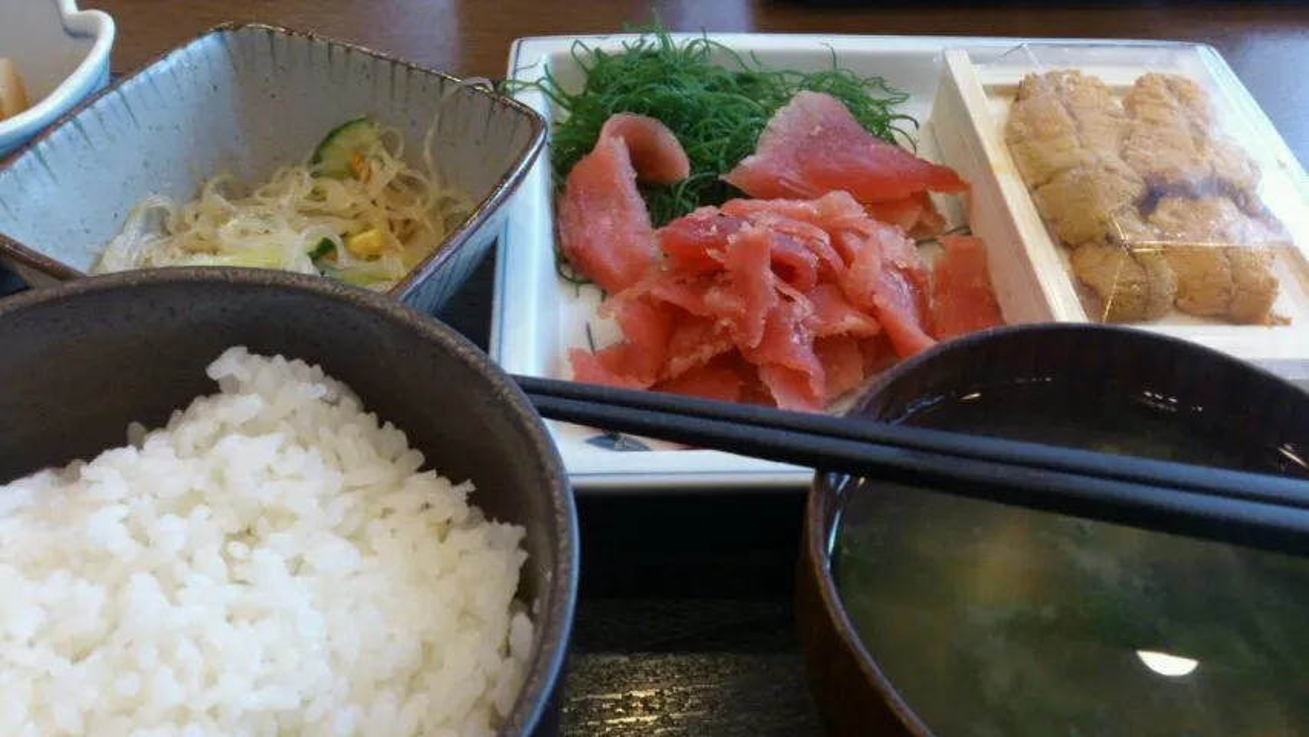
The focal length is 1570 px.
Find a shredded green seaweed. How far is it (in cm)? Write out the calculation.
Pixel: (699, 108)
Edges: (511, 89), (907, 99)
Size in pixels = √((907 - 511)² + (99 - 89)²) = 396 px
Actual size ≈ 12.0 cm
Depth = focal length · actual size / size in pixels = 1570 · 12.0 / 396 = 47.6 cm
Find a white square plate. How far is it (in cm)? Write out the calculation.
Pixel: (570, 310)
Edges: (551, 430), (837, 39)
Size in pixels = √((837 - 551)² + (430 - 39)²) = 484 px
Actual size ≈ 12.7 cm
Depth = focal length · actual size / size in pixels = 1570 · 12.7 / 484 = 41.2 cm
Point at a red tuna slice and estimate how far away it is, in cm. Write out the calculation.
Pixel: (834, 158)
Edges: (757, 149), (966, 183)
Size in pixels = √((966 - 757)² + (183 - 149)²) = 212 px
Actual size ≈ 6.1 cm
Depth = focal length · actual size / size in pixels = 1570 · 6.1 / 212 = 45.2 cm
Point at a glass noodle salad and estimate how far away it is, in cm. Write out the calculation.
Pixel: (304, 217)
Edges: (105, 247), (464, 195)
Size in pixels = √((464 - 105)² + (247 - 195)²) = 363 px
Actual size ≈ 9.6 cm
Depth = focal length · actual size / size in pixels = 1570 · 9.6 / 363 = 41.5 cm
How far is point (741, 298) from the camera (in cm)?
39.9
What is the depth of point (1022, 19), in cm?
55.3
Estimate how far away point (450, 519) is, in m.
0.31
